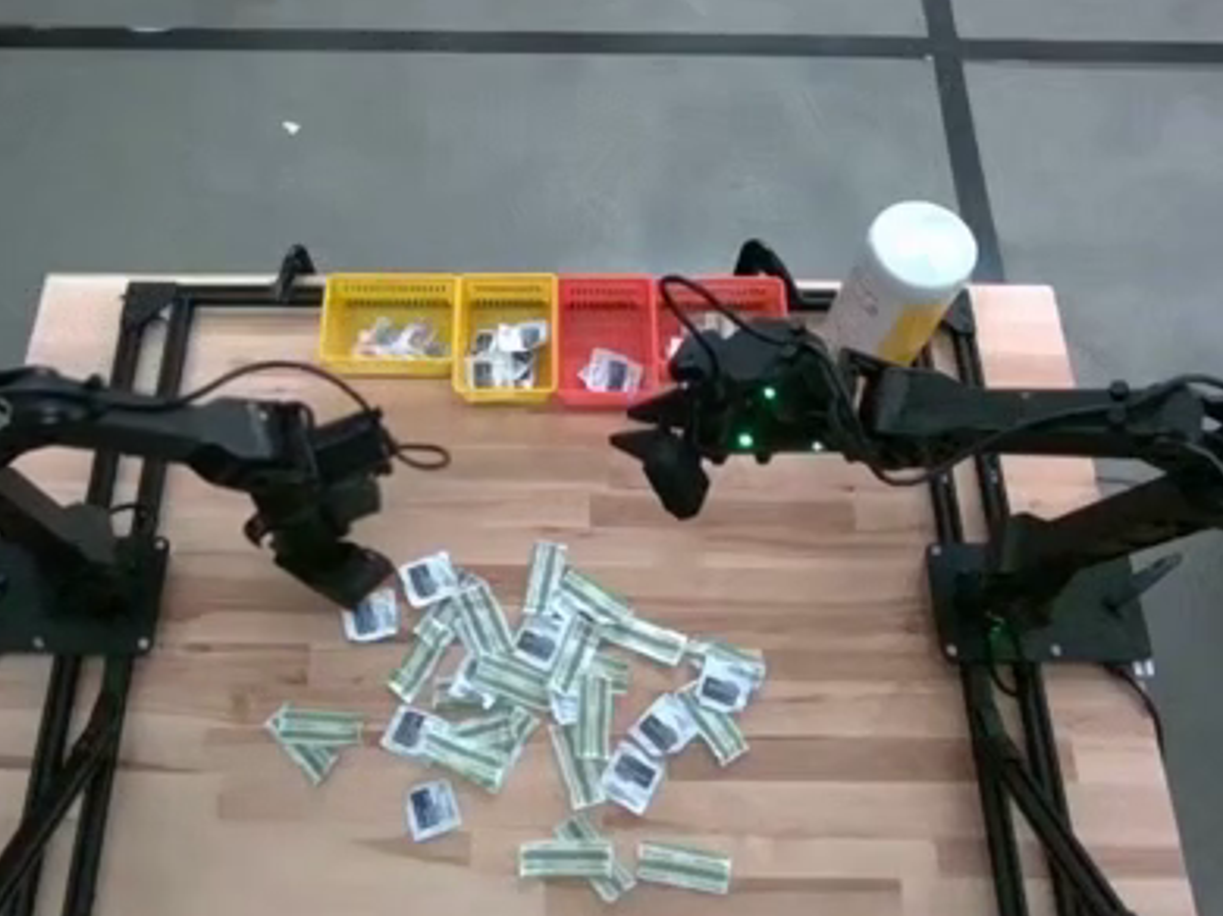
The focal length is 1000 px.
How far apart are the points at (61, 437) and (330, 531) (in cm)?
30.1
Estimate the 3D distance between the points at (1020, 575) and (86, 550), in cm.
83.4
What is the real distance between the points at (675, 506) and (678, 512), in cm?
0.7
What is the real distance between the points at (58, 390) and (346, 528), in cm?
32.8
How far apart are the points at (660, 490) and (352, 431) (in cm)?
27.9
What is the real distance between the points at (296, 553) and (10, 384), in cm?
31.8
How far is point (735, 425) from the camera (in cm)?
83.5
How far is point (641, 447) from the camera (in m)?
0.890
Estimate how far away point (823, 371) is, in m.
0.744
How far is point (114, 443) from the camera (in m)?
0.752
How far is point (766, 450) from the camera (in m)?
0.835
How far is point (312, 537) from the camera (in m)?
0.946
